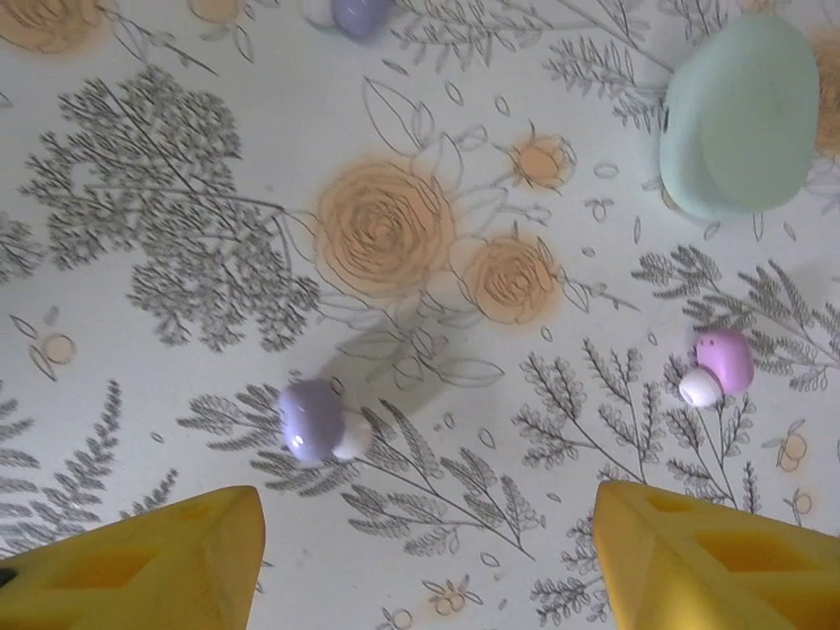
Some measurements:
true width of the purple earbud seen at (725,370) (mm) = 22
